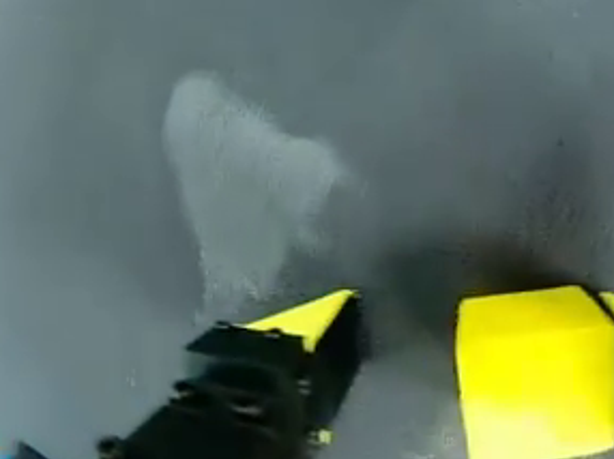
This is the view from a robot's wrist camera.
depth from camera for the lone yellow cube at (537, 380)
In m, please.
0.072 m.
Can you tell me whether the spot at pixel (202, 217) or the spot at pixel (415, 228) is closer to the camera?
The spot at pixel (415, 228).
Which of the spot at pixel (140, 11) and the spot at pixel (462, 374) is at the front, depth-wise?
The spot at pixel (462, 374).
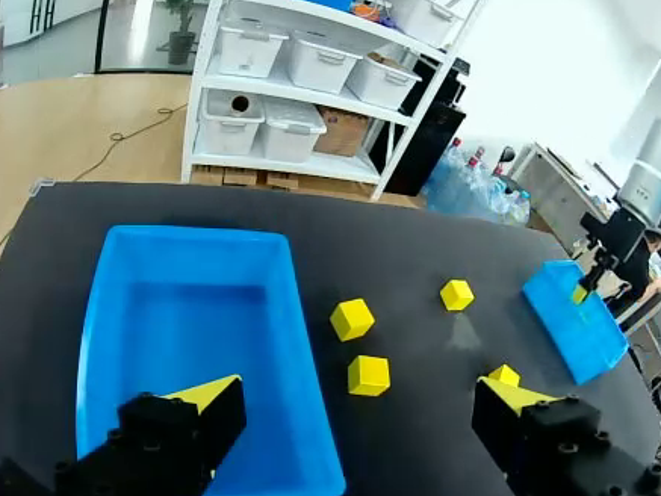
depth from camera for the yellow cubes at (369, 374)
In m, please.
0.273 m.
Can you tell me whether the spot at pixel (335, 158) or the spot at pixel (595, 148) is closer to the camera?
The spot at pixel (335, 158).
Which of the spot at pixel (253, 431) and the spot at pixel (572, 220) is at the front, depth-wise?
The spot at pixel (253, 431).
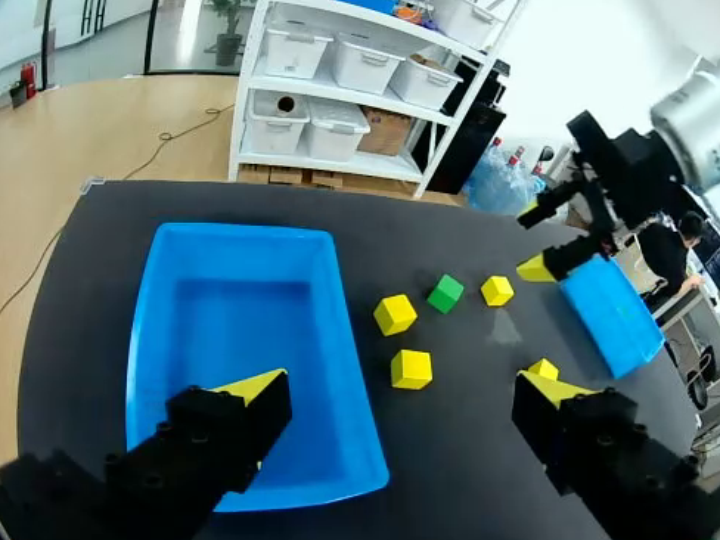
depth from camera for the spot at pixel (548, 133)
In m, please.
2.205 m.
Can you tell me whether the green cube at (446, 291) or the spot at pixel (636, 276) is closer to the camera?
The green cube at (446, 291).
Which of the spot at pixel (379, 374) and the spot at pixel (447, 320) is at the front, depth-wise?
The spot at pixel (379, 374).
